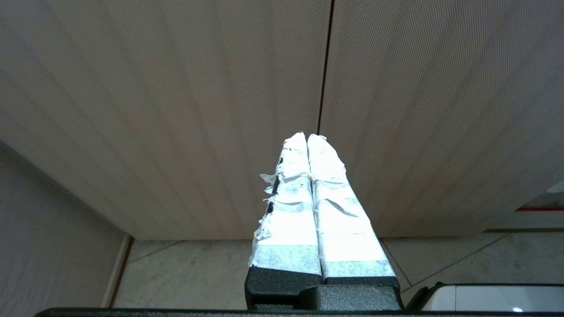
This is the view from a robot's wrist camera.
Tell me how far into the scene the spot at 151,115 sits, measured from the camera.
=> The spot at 151,115 sits about 33.8 cm away.
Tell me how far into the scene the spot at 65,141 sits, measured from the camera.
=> The spot at 65,141 sits about 37.9 cm away.
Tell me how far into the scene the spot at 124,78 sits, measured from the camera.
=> The spot at 124,78 sits about 29.4 cm away.
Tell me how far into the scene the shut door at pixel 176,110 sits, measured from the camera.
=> The shut door at pixel 176,110 sits about 33.2 cm away.
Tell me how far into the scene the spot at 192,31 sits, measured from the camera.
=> The spot at 192,31 sits about 25.0 cm away.
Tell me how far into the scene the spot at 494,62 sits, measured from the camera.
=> The spot at 494,62 sits about 27.8 cm away.
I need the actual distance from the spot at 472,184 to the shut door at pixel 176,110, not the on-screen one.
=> approx 48.5 cm
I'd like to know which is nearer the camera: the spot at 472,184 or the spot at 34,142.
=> Going with the spot at 34,142.
